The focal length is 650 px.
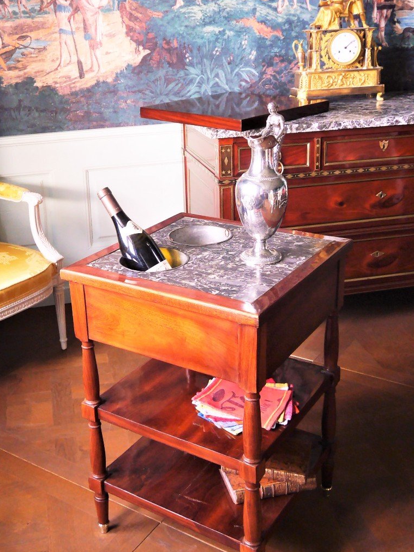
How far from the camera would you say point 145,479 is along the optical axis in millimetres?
2352

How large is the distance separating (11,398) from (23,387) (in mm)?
106

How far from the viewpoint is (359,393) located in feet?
10.8

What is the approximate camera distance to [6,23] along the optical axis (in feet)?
12.6

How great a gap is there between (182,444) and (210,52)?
2827 millimetres

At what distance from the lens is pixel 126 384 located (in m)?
2.44

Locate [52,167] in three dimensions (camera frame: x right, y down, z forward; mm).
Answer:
(-980, -687, 4174)

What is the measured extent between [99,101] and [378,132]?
5.63ft

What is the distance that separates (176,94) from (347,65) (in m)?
1.08

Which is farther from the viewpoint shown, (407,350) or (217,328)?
(407,350)

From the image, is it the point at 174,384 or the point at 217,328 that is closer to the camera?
the point at 217,328

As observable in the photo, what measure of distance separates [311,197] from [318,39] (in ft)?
3.22

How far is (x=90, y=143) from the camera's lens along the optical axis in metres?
4.18

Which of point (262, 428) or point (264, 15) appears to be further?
point (264, 15)

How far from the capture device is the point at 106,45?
403cm

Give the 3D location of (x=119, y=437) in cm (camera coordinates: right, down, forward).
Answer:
(-41, 74, 302)

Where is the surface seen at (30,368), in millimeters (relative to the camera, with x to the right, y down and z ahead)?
(-981, 514, 3650)

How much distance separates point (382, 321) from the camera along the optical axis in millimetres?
4039

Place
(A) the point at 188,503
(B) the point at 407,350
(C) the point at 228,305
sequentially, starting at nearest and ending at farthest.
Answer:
(C) the point at 228,305
(A) the point at 188,503
(B) the point at 407,350

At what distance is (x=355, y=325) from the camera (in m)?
4.00

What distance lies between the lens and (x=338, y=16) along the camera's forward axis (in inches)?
153

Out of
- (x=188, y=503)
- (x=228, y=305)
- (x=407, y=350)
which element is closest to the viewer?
(x=228, y=305)

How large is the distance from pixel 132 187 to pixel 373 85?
1656 millimetres
